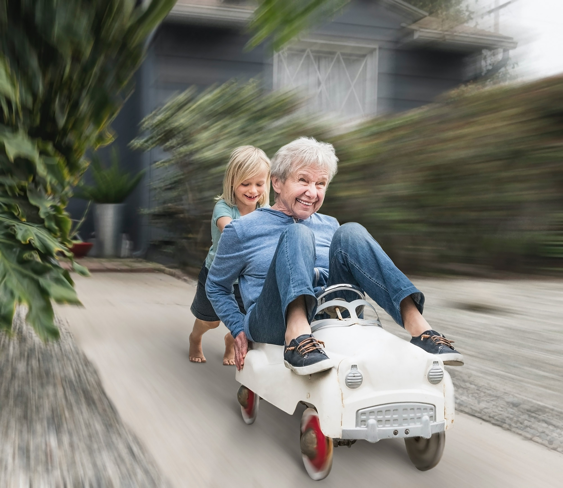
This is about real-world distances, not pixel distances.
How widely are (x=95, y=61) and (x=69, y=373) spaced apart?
1573 millimetres

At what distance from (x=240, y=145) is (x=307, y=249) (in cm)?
378

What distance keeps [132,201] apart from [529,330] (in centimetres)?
808

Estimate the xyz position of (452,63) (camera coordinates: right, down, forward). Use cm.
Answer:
(249, -262, 830)

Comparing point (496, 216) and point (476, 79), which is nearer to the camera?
point (496, 216)

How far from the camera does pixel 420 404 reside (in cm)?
175

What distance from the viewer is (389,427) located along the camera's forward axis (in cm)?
172

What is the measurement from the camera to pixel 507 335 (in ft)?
9.46

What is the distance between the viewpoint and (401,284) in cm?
194

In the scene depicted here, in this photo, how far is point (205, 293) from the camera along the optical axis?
292 centimetres

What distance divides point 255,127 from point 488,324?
3.28 meters

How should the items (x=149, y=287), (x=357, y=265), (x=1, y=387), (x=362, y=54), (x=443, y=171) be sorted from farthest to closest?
1. (x=362, y=54)
2. (x=149, y=287)
3. (x=443, y=171)
4. (x=1, y=387)
5. (x=357, y=265)

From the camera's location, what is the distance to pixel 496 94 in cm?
326

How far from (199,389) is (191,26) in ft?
21.7

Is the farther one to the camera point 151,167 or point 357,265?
point 151,167

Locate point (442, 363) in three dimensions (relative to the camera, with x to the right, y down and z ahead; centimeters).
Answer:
(51, 38, 179)

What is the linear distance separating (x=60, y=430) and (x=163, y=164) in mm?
5492

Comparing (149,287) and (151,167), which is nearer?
(149,287)

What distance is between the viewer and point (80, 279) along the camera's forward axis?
6.60 meters

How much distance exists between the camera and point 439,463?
205cm

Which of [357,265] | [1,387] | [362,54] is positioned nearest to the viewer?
[357,265]

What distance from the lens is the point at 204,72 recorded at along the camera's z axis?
839 centimetres

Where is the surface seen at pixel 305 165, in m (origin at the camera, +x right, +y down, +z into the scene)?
(0.09, -0.31, 2.27)
